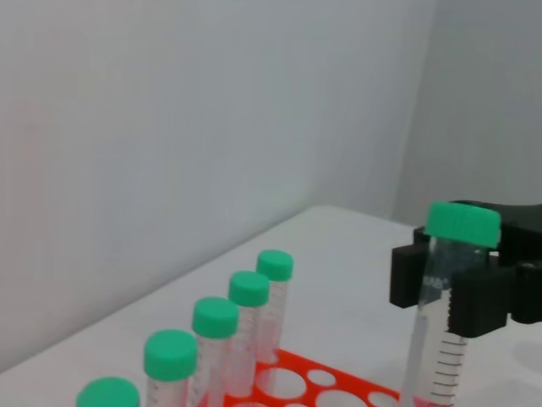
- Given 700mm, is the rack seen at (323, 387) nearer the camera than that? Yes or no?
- yes
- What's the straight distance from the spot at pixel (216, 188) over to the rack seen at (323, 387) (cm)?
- About 28.5cm.
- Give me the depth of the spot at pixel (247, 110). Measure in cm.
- Estimated at 58.7cm.
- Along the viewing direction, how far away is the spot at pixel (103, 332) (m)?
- It's 0.435m away.
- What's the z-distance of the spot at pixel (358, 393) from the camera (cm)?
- It's roughly 33.1cm from the lens.
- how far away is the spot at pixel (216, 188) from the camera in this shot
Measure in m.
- 0.572m or so.
